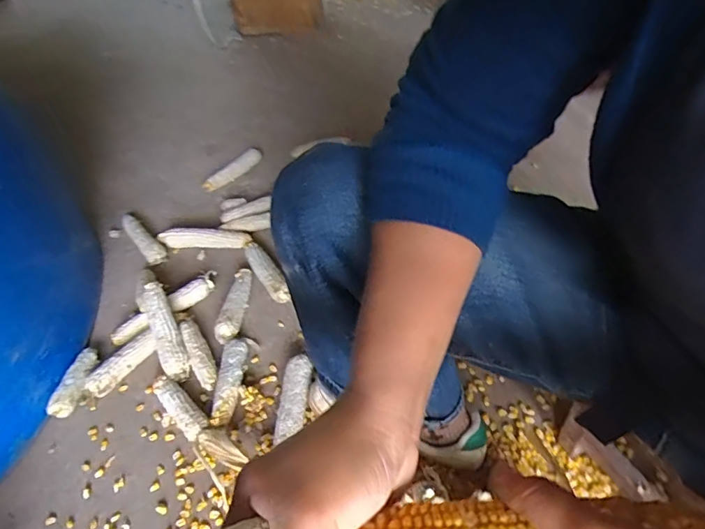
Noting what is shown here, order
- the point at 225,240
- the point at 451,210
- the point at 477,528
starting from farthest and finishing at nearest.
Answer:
the point at 225,240 > the point at 451,210 > the point at 477,528

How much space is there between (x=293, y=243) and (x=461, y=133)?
0.498ft

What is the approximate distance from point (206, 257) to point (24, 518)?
49.8cm

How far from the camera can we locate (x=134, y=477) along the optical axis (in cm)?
66.4

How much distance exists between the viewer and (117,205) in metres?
1.103

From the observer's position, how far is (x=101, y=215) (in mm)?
1039

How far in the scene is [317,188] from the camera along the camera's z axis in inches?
13.81

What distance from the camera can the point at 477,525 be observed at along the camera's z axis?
21.4 centimetres

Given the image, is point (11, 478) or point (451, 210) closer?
point (451, 210)

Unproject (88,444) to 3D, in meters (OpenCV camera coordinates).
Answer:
(-0.387, 0.265, 0.697)

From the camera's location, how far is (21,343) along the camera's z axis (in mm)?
680

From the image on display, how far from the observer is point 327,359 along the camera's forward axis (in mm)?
509

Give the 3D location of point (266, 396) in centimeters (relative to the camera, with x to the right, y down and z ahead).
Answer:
(-13.1, 20.1, 72.3)

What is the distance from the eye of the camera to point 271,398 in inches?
28.75

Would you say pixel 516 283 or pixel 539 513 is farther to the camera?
pixel 516 283

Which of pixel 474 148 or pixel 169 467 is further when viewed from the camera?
pixel 169 467

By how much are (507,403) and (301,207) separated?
0.504 m

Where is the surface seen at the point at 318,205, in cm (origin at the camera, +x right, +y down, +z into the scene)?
(-2.5, -4.3, 34.8)

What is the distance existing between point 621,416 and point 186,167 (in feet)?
3.746

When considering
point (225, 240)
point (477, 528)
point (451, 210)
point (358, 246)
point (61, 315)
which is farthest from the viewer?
point (225, 240)

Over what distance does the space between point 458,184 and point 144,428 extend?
0.635m

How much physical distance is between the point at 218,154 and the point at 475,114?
3.592 feet

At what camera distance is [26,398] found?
2.249ft
